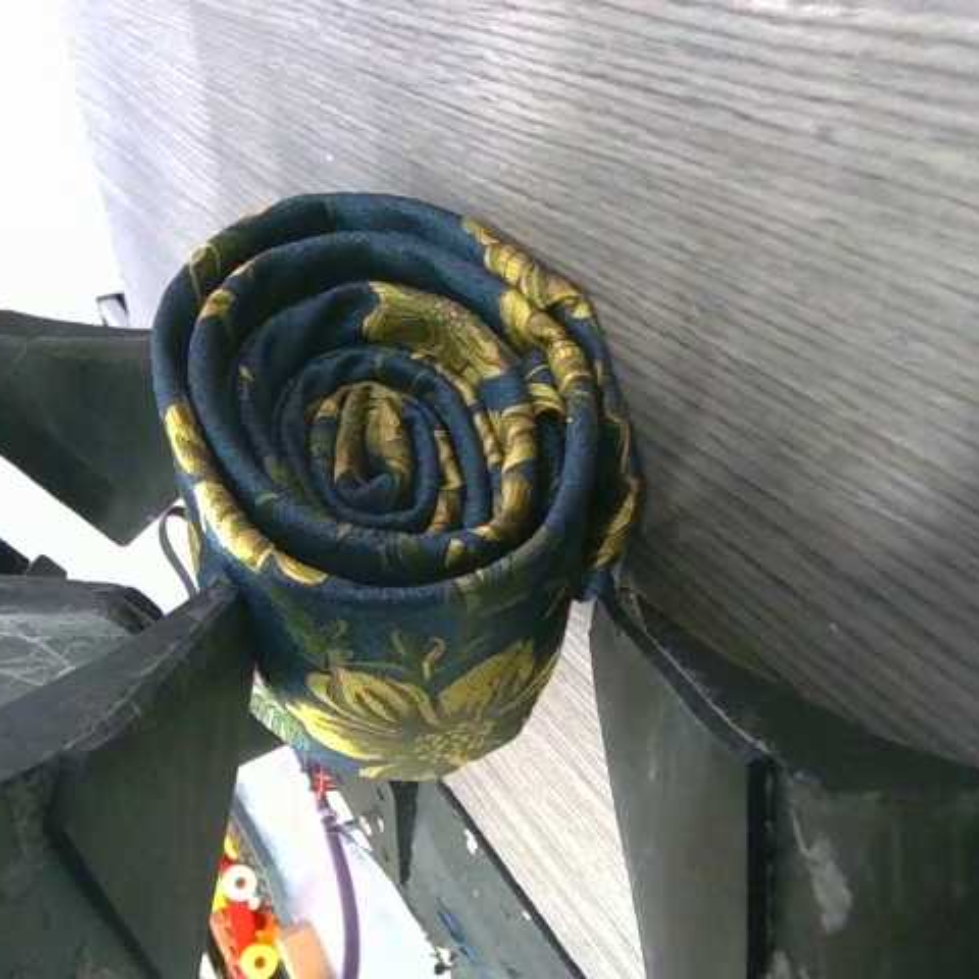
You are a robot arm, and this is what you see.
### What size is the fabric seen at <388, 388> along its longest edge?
Approximately 9.7 centimeters.

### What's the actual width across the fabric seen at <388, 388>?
Somewhere near 6.4 centimeters.

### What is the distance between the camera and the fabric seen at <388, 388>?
Estimated at 14.2 centimeters.

